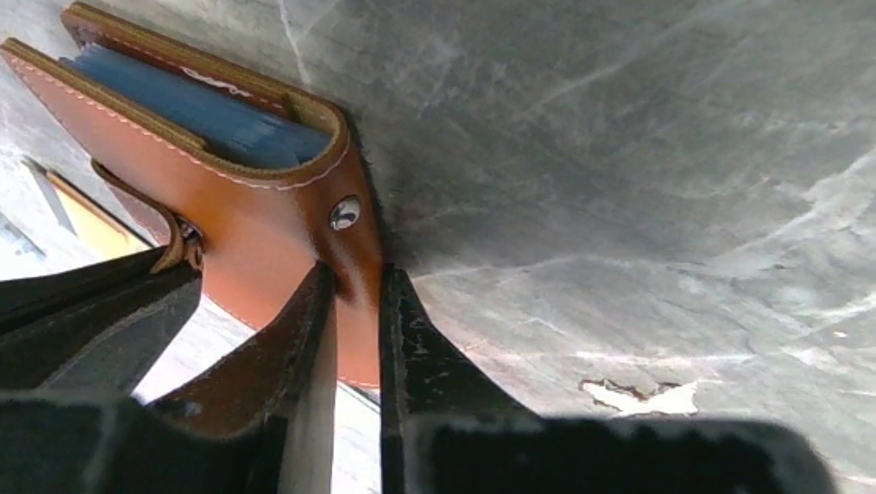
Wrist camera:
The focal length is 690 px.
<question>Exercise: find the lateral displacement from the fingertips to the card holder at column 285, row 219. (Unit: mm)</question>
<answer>For the card holder at column 285, row 219: 13mm left.</answer>
